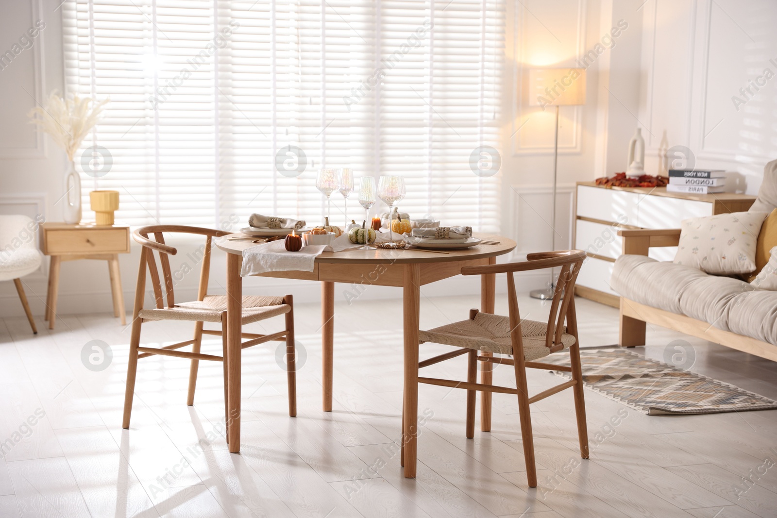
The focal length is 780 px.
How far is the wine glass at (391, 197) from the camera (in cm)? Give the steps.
Opposite edges: (391, 175), (391, 239)
True size ~ 22.0 cm
Size in pixels = 239 - 175 = 64 px
Depth = focal length * true size / size in pixels = 780 * 22.0 / 64 = 268.1 cm
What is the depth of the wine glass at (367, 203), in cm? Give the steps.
Opposite edges: (367, 176), (366, 249)
True size ~ 25.7 cm
Size in pixels = sqrt((367 - 366)**2 + (249 - 176)**2) = 73 px
Depth = focal length * true size / size in pixels = 780 * 25.7 / 73 = 274.6 cm
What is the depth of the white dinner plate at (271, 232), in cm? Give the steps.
Opposite edges: (240, 229), (310, 229)
True size ~ 25.5 cm
Size in pixels = 310 - 240 = 70 px
Depth = focal length * true size / size in pixels = 780 * 25.5 / 70 = 284.1 cm
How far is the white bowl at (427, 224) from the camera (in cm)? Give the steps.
Opposite edges: (411, 224), (440, 222)
True size ~ 10.8 cm
Size in pixels = sqrt((440 - 411)**2 + (224 - 222)**2) = 29 px
Depth = focal length * true size / size in pixels = 780 * 10.8 / 29 = 290.5 cm
